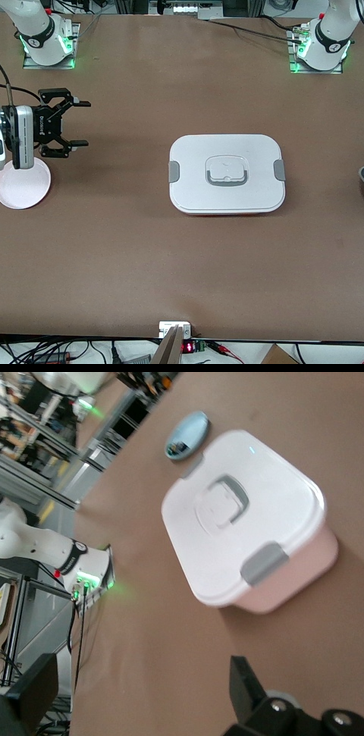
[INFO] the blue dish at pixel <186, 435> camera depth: 40.3 inches
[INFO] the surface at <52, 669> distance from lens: 5.5 inches
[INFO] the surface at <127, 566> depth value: 37.1 inches
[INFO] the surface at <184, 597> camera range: 27.8 inches
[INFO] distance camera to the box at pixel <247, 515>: 18.5 inches
